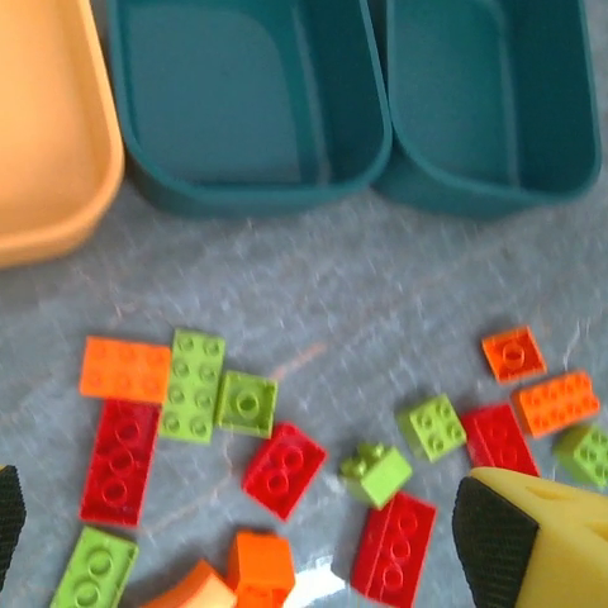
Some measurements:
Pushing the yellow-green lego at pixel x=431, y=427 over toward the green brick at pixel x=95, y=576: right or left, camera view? Left
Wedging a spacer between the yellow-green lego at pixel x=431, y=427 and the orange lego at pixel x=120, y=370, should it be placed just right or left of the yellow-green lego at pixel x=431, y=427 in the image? Left
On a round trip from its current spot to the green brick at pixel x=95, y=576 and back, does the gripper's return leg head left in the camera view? No
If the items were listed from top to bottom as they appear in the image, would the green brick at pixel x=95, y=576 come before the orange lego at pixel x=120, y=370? No
